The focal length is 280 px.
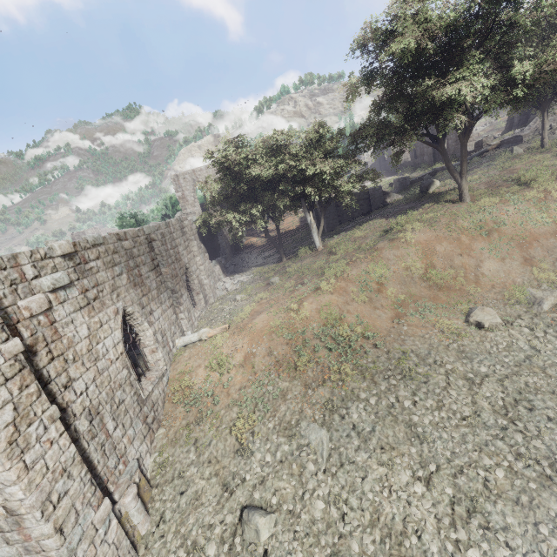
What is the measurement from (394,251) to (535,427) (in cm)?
924

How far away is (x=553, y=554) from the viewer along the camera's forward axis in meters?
5.84

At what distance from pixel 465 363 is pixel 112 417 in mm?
12059

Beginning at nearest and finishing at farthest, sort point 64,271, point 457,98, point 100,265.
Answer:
point 64,271 < point 100,265 < point 457,98

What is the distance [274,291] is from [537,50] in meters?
23.7

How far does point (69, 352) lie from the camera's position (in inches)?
301

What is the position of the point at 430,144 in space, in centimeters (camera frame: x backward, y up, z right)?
(-1755, 847, 957)

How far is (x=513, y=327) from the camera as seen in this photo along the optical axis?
11234 millimetres

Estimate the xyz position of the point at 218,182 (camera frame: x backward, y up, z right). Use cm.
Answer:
(-1942, 671, -422)

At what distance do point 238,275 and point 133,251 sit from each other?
12402 mm

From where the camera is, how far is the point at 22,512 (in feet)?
18.4

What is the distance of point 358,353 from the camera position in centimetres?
1107

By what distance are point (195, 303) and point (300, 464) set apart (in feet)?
41.1

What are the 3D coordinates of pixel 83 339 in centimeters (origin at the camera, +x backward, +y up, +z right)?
(-820, -181, -575)

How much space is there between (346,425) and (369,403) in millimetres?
1096

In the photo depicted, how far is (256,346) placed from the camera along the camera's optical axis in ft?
39.6

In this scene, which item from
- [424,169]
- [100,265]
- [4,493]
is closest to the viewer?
[4,493]

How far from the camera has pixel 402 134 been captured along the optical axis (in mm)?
17672

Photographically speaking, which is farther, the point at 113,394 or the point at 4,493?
the point at 113,394

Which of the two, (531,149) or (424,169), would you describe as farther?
(424,169)

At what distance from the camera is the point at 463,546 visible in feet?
20.5

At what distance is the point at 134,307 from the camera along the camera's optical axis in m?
11.0

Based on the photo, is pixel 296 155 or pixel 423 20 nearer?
pixel 423 20
